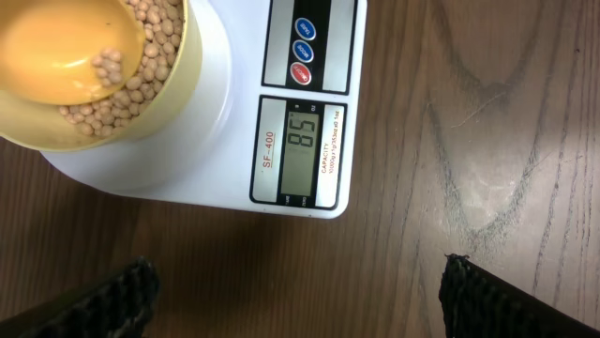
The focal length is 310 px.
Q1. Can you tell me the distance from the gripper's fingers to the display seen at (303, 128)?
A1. 118 mm.

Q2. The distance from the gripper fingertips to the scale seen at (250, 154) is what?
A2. 113 mm.

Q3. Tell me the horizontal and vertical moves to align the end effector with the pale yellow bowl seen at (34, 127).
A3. Left 142 mm, then up 22 mm.

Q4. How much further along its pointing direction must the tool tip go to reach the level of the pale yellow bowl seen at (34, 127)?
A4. 83 mm.

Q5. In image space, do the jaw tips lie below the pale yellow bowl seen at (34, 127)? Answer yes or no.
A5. Yes.

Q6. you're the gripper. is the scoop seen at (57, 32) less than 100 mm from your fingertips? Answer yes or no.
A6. No.

